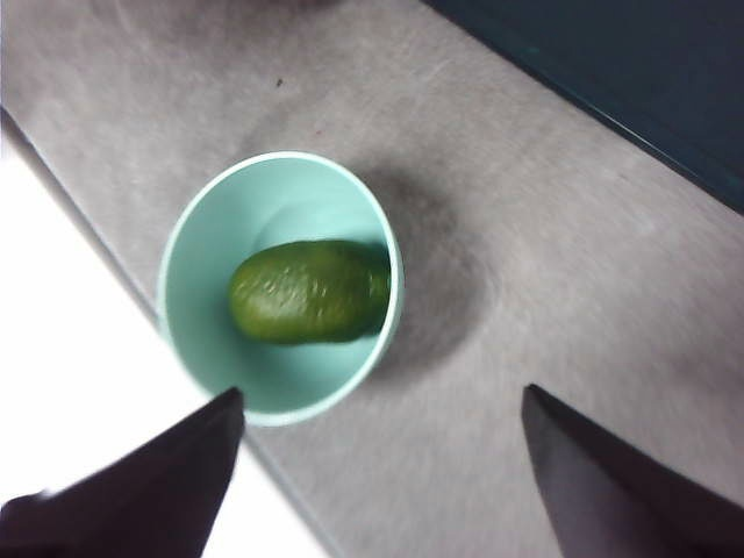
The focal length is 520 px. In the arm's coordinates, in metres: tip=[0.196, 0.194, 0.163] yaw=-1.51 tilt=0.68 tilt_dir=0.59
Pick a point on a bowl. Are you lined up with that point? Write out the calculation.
Bowl: pixel (287, 197)
Where the gripper would land if lowered straight down: (489, 394)
Error right in the picture ≈ -0.093 m
Error up in the picture ≈ 0.097 m
Picture right, in the arm's axes = (cos(yaw), sin(yaw)) = (cos(-1.51), sin(-1.51)) = (0.061, -0.998)
Picture up, in the arm's axes = (-sin(yaw), cos(yaw)) = (0.998, 0.061)
Move = error right × picture right + error up × picture up = -0.093 × (0.061, -0.998) + 0.097 × (0.998, 0.061) = (0.091, 0.099) m
Target = tip + move = (0.196, 0.194) + (0.091, 0.099) = (0.287, 0.293) m
Length of the move = √(0.091² + 0.099²) = 0.134 m
Lined up (within 0.02 m)? 0.134 ≥ 0.02, so no
